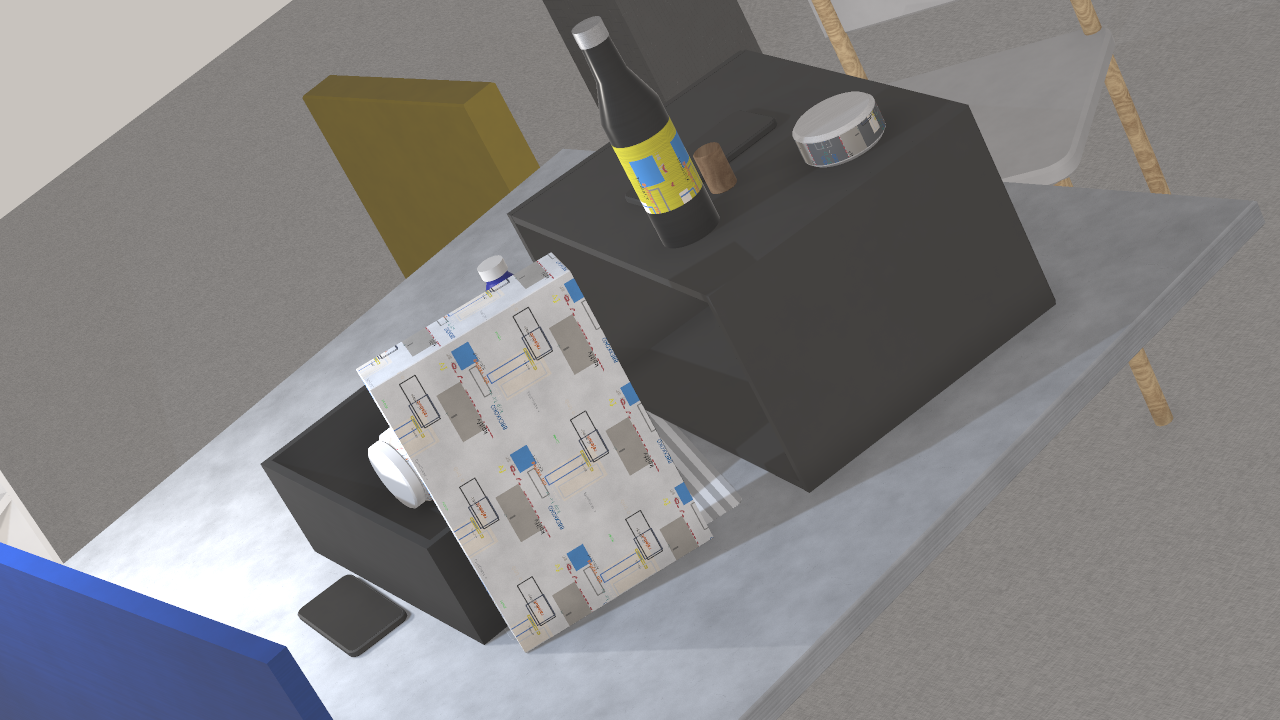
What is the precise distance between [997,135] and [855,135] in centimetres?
143.6

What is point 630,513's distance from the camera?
2.571m

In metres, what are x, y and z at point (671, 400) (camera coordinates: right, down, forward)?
(0.033, 0.042, 2.852)

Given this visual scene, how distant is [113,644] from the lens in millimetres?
2308

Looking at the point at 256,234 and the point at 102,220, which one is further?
the point at 102,220

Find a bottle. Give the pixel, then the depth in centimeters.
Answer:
(646, 143), 255.7 centimeters

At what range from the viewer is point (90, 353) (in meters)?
6.177

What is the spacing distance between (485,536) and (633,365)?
471 mm

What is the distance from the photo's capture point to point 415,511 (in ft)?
9.561

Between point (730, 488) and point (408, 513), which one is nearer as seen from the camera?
point (730, 488)

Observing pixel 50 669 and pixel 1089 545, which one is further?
pixel 1089 545

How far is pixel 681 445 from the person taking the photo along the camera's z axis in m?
2.784

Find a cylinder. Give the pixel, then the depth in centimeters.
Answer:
(715, 168), 265.7 centimeters

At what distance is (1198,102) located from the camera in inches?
189.88

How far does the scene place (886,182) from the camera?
256.1cm

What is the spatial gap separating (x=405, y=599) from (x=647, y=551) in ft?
0.998

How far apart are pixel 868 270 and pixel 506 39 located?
419.8 centimetres

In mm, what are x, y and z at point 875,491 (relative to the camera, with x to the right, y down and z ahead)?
(218, 121, 2550)

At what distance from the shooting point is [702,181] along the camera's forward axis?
2.709 m
